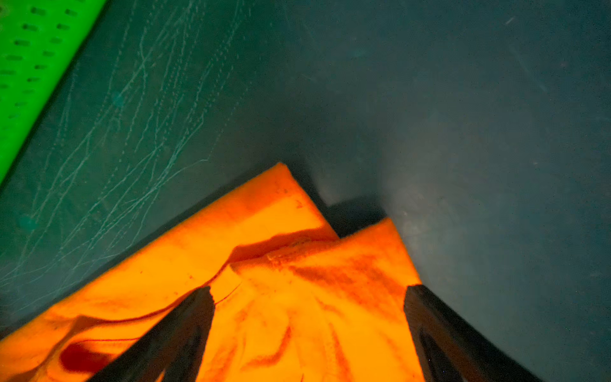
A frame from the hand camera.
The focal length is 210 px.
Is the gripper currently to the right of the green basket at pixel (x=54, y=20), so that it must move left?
Yes.

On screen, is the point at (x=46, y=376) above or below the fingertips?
Below.

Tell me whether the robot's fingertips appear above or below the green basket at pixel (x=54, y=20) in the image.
Below.

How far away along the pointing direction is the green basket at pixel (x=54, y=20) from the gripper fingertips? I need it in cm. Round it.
6

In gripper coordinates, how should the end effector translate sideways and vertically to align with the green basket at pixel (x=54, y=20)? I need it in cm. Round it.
left by 13, then up by 11

